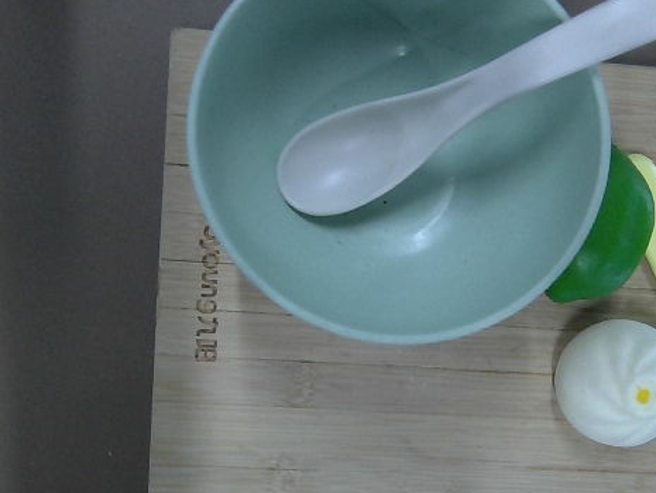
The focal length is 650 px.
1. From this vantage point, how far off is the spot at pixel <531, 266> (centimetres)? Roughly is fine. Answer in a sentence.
The range from the camera to the spot at pixel <531, 266> is 21 centimetres.
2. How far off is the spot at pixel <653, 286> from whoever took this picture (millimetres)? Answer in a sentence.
From where the picture was taken, the spot at pixel <653, 286> is about 311 millimetres away.
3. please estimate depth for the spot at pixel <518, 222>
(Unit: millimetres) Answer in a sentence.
In this image, the depth of the spot at pixel <518, 222> is roughly 237 millimetres.
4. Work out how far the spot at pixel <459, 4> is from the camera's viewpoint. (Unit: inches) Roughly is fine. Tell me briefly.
The spot at pixel <459, 4> sits 9 inches from the camera.
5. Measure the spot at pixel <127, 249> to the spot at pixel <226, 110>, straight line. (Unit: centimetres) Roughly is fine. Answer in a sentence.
A string stretched from the spot at pixel <127, 249> to the spot at pixel <226, 110> would measure 13 centimetres.
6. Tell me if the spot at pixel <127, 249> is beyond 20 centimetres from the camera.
Yep.
